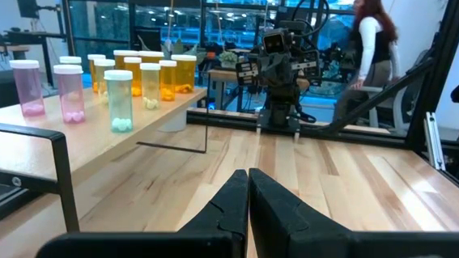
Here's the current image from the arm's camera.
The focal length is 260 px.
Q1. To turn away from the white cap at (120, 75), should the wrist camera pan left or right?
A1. right

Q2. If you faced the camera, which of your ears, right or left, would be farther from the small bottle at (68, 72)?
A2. left

